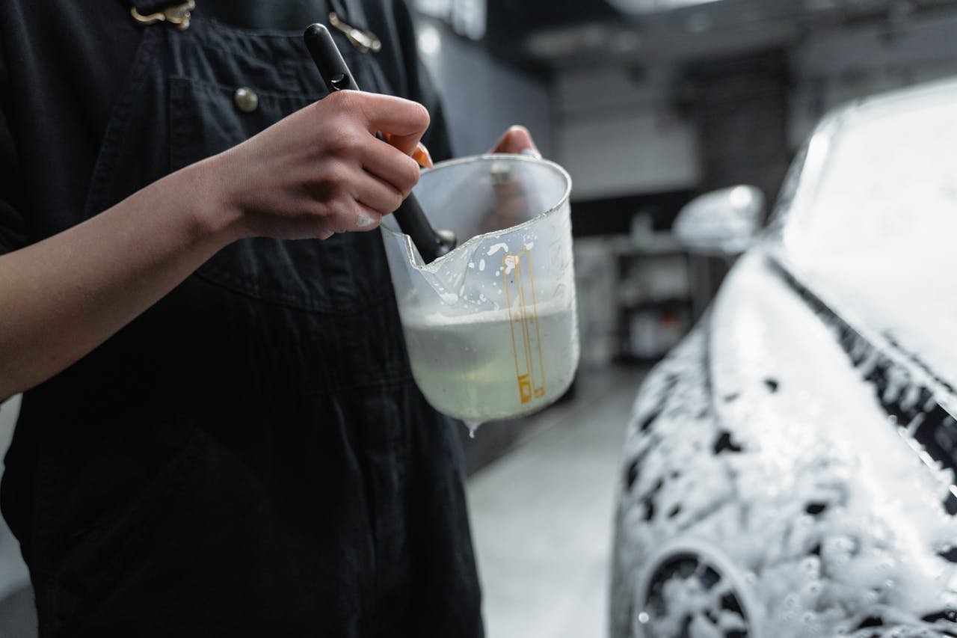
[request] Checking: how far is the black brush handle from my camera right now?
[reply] The camera is 49.4 cm from the black brush handle.
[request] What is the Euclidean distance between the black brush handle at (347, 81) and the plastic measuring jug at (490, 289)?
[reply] roughly 13.8 cm
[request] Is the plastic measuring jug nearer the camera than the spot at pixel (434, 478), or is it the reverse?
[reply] The closer one is the plastic measuring jug.
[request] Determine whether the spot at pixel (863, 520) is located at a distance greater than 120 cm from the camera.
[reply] nope
